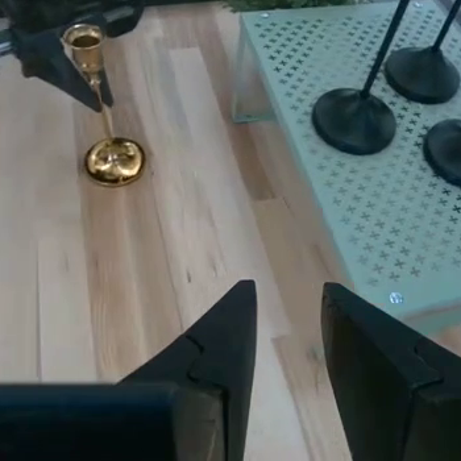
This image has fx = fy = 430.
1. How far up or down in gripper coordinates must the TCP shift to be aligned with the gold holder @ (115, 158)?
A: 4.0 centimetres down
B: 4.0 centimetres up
A: 4.0 centimetres down
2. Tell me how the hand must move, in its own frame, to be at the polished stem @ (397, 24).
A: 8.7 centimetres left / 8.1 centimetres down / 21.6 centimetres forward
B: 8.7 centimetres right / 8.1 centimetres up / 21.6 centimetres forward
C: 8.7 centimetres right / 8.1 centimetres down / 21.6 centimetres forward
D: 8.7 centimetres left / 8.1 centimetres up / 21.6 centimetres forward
B: 8.7 centimetres right / 8.1 centimetres up / 21.6 centimetres forward
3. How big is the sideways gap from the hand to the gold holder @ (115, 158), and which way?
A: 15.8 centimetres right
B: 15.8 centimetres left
B: 15.8 centimetres left
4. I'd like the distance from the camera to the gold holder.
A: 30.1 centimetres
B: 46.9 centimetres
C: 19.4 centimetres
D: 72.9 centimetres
B: 46.9 centimetres
